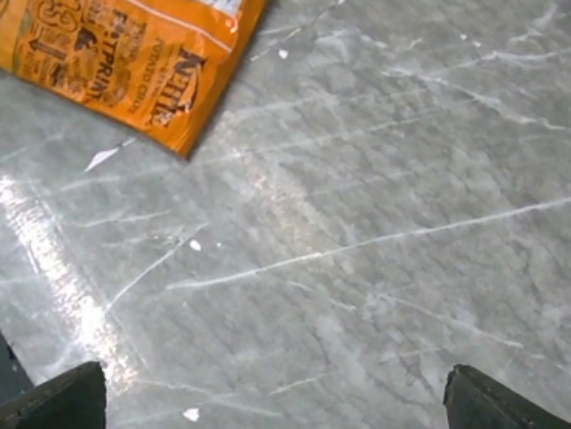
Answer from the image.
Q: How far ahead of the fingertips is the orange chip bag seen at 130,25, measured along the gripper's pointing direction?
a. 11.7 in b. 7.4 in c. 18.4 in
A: a
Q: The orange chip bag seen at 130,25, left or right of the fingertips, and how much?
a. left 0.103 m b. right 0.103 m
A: a
